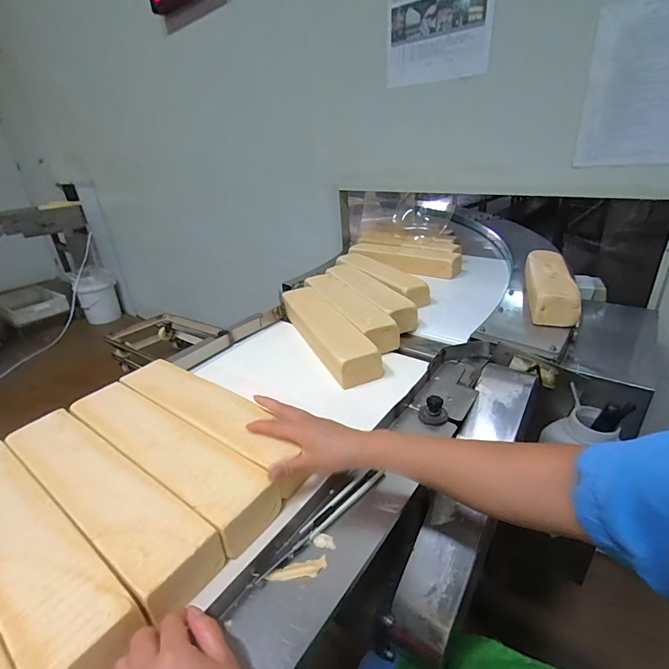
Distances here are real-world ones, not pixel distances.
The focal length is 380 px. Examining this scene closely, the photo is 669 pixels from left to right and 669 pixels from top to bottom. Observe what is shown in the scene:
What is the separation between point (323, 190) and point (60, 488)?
123.1 centimetres

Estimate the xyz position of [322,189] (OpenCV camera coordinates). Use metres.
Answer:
(-0.045, -0.528, 1.402)

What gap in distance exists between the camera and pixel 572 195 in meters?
0.932

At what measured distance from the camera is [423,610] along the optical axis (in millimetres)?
479

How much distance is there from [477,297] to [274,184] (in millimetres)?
892

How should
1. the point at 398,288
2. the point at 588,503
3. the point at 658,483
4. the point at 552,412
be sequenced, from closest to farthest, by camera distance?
the point at 658,483 < the point at 588,503 < the point at 552,412 < the point at 398,288

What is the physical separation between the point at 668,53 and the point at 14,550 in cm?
127.1

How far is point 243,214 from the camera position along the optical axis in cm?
163.5

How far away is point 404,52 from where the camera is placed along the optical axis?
103.0 centimetres

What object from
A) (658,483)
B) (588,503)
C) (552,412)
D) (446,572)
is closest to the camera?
(658,483)

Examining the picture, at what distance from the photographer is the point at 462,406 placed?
0.576 meters

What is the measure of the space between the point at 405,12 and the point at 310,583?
125.3 centimetres

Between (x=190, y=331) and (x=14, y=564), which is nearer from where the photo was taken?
(x=14, y=564)

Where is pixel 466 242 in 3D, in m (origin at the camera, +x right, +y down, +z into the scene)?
(0.498, -0.349, 1.455)

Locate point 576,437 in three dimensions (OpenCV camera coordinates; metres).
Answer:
(0.368, 0.157, 0.584)

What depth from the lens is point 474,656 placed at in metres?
0.490

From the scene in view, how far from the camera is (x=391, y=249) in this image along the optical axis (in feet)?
3.970

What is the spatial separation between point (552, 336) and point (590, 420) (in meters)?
0.160

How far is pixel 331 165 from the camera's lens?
1.332 meters

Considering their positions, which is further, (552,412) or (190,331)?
(190,331)

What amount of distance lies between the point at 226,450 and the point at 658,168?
3.316 feet

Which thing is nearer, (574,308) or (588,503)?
(588,503)

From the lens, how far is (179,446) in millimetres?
478
